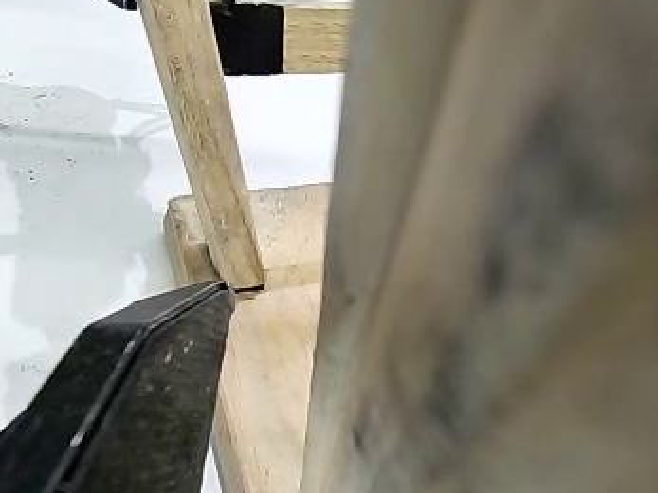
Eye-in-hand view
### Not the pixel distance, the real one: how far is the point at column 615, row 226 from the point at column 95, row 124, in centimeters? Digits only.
32.8

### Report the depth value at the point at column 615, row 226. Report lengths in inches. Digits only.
2.7

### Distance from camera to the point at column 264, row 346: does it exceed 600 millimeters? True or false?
false

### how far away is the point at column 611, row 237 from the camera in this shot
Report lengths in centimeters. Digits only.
6.9

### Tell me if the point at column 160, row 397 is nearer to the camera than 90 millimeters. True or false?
true

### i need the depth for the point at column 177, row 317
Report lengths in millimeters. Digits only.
82

